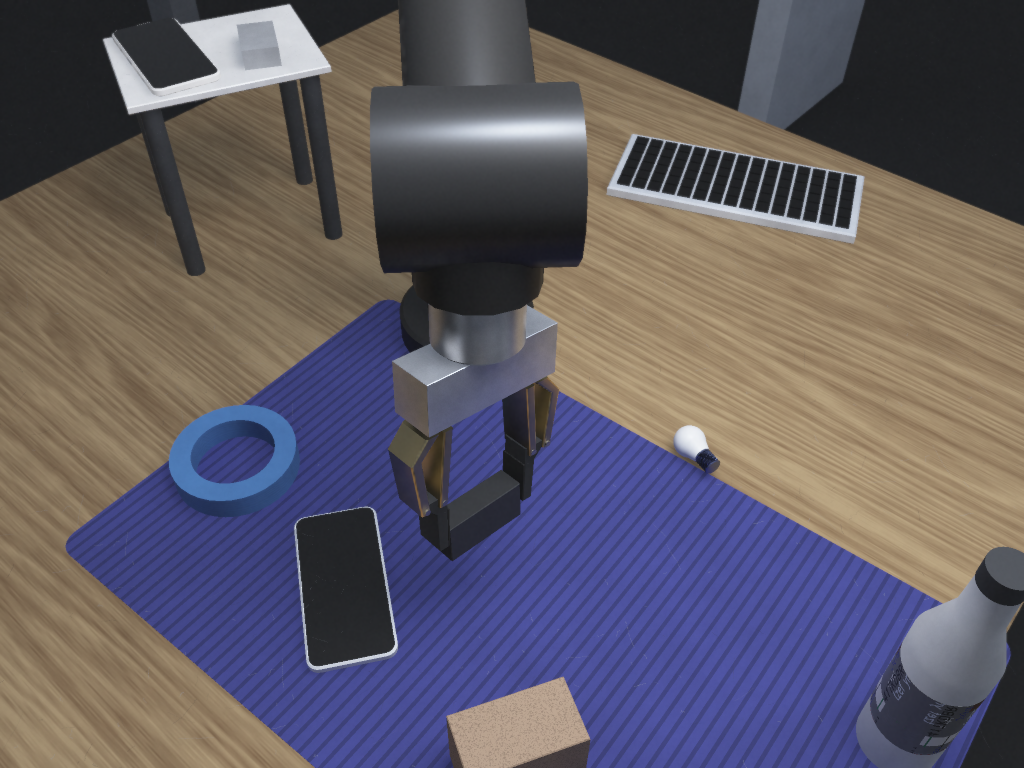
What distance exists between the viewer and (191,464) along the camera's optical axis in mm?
885

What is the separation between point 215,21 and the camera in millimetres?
1063

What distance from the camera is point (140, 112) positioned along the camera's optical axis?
958 millimetres

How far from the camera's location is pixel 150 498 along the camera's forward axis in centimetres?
88.8

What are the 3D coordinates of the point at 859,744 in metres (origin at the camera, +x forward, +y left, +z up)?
(0.733, -0.261, -0.271)

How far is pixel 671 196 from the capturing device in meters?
1.195

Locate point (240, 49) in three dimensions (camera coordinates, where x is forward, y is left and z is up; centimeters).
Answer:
(102.0, 28.4, 35.0)

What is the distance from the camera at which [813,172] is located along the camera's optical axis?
1.228 metres

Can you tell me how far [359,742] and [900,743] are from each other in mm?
391

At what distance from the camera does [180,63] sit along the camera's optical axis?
982 mm

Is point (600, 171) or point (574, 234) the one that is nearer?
point (574, 234)

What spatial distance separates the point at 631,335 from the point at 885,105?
2235mm

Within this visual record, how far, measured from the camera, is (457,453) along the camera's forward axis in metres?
0.927

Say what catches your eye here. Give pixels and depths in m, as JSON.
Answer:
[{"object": "phone", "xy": [344, 590], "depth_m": 0.813}, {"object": "keyboard", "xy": [739, 187], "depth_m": 1.204}]

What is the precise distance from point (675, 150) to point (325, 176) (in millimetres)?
460

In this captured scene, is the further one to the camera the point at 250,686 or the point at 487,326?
the point at 250,686

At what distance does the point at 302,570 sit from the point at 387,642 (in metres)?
0.103

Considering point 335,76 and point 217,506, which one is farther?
point 335,76
